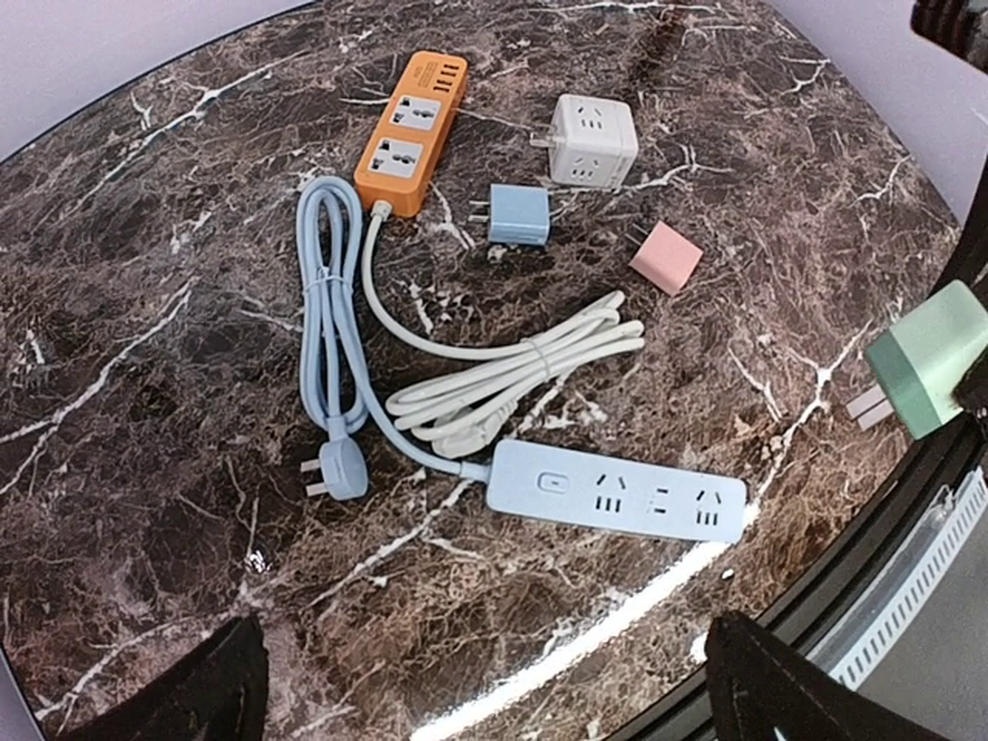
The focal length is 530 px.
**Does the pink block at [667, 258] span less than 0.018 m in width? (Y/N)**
N

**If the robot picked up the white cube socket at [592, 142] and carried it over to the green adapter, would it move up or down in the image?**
down

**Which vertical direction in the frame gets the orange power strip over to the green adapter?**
down

